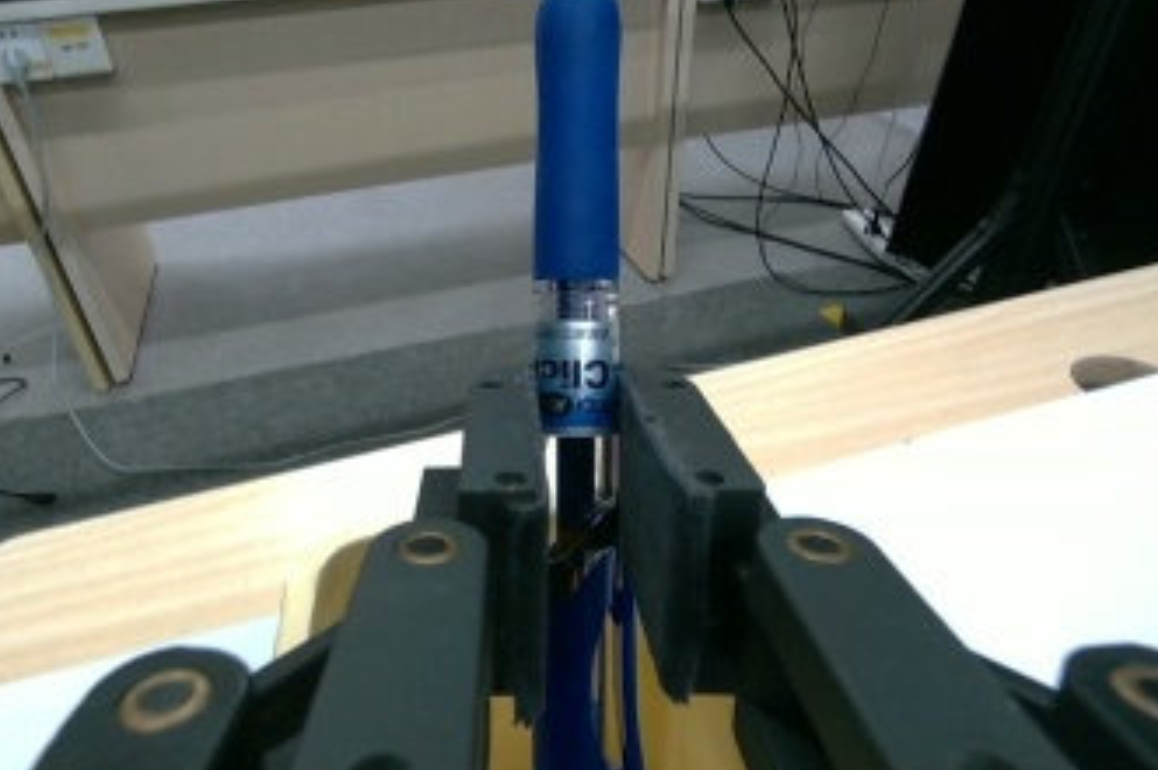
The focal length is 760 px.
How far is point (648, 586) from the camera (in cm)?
8.4
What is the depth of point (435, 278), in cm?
191.5
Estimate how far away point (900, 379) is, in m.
0.390
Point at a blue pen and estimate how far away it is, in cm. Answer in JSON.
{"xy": [579, 22], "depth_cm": 9.2}
